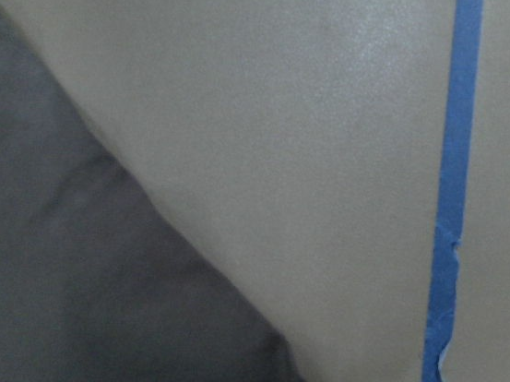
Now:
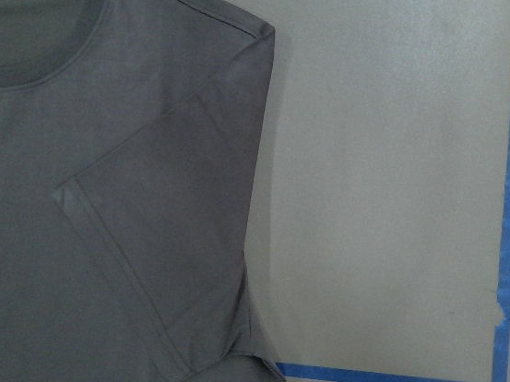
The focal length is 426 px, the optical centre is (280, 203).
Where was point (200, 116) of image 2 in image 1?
out of view
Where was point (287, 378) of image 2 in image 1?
out of view
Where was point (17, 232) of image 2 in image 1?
out of view
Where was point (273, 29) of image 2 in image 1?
out of view
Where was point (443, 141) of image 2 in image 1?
[314, 248]
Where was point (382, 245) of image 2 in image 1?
out of view
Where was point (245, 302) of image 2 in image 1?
out of view
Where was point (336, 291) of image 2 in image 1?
out of view
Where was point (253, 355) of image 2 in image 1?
out of view
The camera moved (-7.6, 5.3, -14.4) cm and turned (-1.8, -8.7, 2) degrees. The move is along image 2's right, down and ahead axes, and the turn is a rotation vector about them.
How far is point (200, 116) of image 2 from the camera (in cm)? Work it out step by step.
Match in image 1: out of view, so can't triangulate
Depth ≈ 31.4 cm
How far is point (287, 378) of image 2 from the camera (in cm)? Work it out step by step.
Match in image 1: out of view, so can't triangulate
Depth ≈ 30.7 cm
